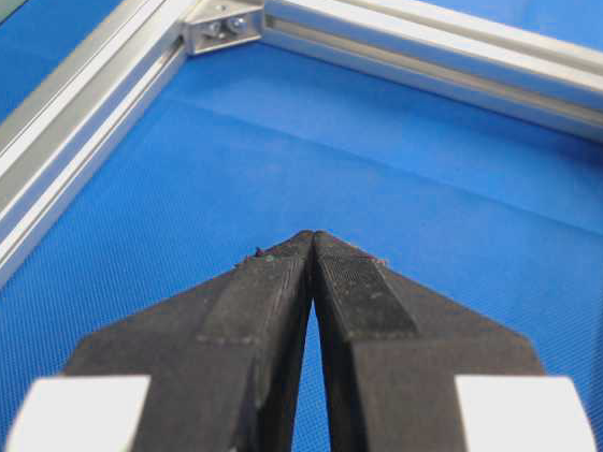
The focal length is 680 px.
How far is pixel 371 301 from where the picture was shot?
3.77 inches

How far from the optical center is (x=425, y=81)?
0.34m

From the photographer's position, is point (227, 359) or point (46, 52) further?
point (46, 52)

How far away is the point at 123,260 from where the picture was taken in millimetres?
268

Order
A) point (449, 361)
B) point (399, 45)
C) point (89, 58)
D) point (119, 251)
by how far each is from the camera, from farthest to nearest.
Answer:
point (399, 45), point (89, 58), point (119, 251), point (449, 361)

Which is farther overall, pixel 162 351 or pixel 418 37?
pixel 418 37

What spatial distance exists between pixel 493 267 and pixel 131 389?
23.0 centimetres

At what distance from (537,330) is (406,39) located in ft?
0.50

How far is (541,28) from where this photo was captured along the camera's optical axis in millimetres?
389

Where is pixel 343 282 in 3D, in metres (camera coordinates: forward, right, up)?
(0.107, 0.007, -0.009)

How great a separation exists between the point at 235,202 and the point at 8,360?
0.11m

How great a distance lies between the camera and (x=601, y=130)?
0.32 metres

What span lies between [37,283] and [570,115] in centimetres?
24.8

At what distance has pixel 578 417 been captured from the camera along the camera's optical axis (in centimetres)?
6.4

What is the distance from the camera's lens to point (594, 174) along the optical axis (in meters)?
0.32

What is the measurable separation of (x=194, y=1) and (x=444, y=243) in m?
0.17

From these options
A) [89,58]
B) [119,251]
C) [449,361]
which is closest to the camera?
[449,361]

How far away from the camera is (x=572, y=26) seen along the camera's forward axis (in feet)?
1.28

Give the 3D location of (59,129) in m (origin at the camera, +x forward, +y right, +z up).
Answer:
(0.275, -0.097, 0.039)

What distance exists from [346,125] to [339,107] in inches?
0.48

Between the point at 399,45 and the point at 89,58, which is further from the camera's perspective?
the point at 399,45

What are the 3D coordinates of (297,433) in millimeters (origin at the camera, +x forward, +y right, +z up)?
(228, -1, -69)

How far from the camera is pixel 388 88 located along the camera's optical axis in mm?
345
